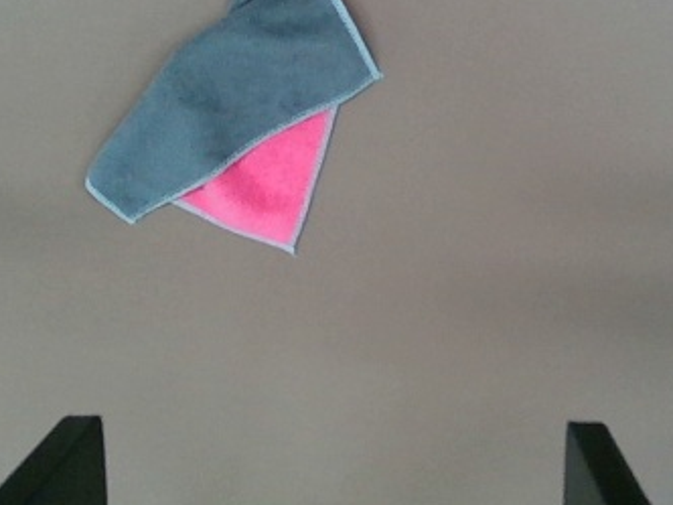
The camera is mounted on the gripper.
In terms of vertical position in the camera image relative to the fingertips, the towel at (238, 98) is further up.
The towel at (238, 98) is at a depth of 589 mm.
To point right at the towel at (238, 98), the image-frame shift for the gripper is up.
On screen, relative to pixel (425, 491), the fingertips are higher.
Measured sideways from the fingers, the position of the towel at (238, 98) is 102 mm left.
